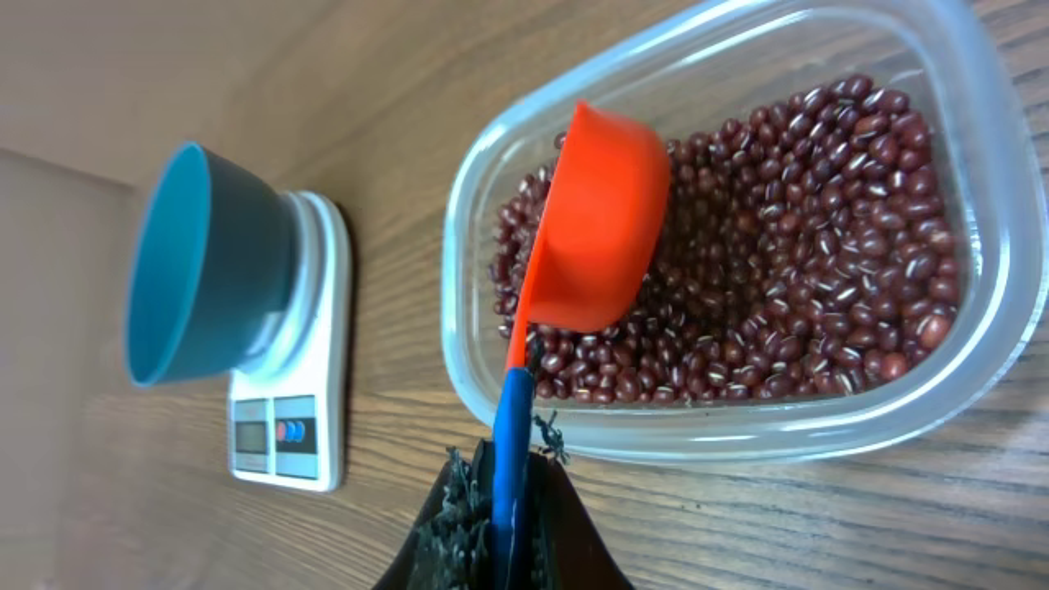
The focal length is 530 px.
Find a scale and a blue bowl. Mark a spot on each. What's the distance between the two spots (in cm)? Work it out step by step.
Scale: pixel (286, 384), depth: about 37.9 cm
Blue bowl: pixel (217, 245), depth: about 30.8 cm
Gap across the image: about 9.4 cm
Depth gap = 37.9 - 30.8 = 7.1 cm
Total distance = sqrt(gap across the image^2 + depth gap^2) = sqrt(9.4^2 + 7.1^2) = 11.8 cm
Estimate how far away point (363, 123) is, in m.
0.42
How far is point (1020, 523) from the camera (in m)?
0.14
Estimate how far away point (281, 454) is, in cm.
37.9
